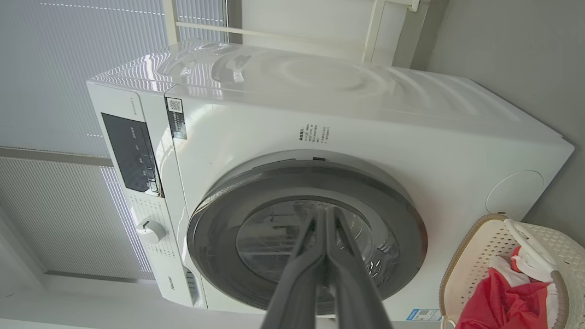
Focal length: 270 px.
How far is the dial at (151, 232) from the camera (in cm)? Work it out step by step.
Real size ≈ 5.4 cm
Endpoints: (141, 221), (159, 240)
Size in pixels = √((159 - 141)² + (240 - 221)²) = 26 px
Distance from the camera = focal length · real size / size in pixels = 270 · 5.4 / 26 = 56.1 cm
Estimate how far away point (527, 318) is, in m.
0.409
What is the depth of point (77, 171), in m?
1.633
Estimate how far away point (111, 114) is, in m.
0.419
